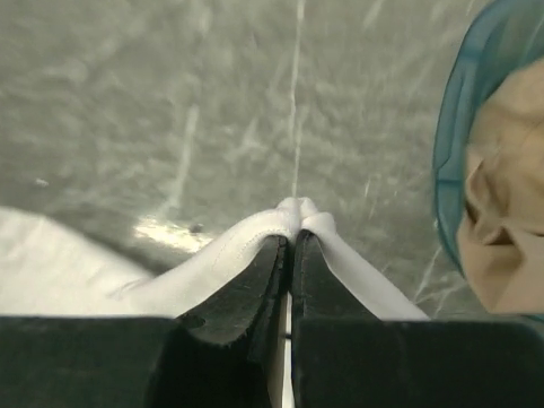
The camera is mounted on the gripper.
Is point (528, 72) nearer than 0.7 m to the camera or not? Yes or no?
Yes
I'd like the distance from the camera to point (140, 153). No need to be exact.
0.44 m
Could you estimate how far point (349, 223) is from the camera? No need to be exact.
0.38 m
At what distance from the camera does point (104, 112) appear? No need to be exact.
0.46 m
